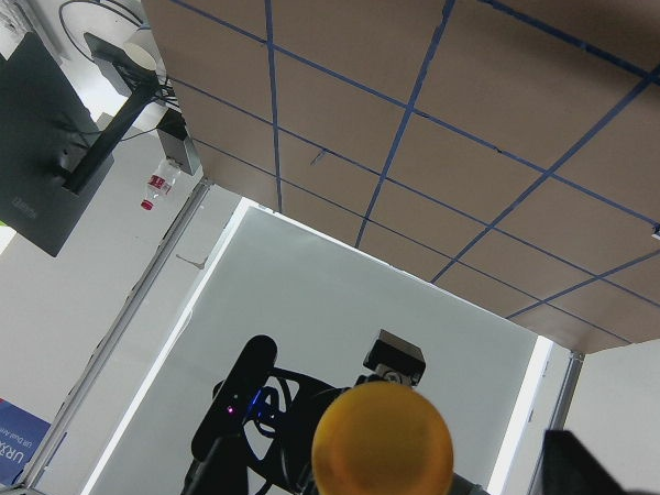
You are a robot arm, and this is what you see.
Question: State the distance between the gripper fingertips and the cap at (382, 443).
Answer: 0.5 cm

